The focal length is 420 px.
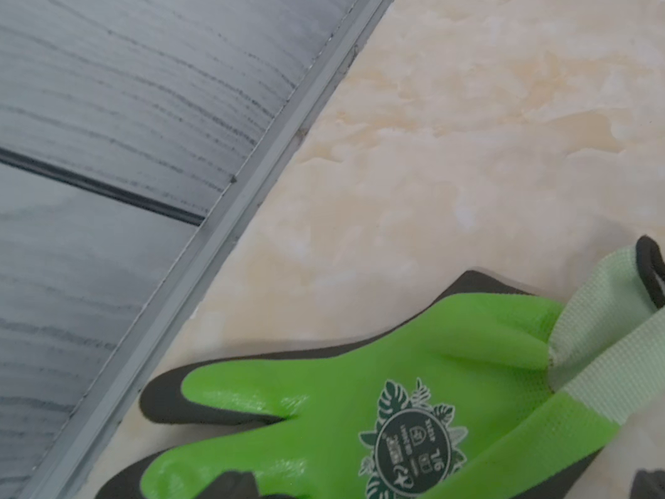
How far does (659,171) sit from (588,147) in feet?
0.114

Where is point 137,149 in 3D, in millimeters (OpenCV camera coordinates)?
(-97, -49, 249)

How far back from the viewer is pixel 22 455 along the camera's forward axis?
0.234m

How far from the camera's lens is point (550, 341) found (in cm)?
14.7

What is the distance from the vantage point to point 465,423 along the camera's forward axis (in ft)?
0.480

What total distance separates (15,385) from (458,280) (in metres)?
0.204

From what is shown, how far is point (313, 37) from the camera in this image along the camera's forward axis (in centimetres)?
30.7

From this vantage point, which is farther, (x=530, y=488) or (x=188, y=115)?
(x=188, y=115)

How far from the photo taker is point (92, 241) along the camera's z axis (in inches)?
9.45

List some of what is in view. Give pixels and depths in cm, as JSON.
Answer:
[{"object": "green glove", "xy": [400, 397], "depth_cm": 15.9}]

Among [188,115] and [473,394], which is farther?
[188,115]

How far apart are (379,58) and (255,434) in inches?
8.26

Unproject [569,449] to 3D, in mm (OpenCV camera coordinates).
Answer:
(78, 62, 125)

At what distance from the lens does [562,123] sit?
0.659ft

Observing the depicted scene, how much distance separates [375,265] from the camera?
0.202 meters

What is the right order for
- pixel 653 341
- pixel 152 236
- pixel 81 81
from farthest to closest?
pixel 152 236 → pixel 81 81 → pixel 653 341

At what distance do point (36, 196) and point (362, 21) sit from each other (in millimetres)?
209

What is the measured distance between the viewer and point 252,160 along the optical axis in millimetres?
268
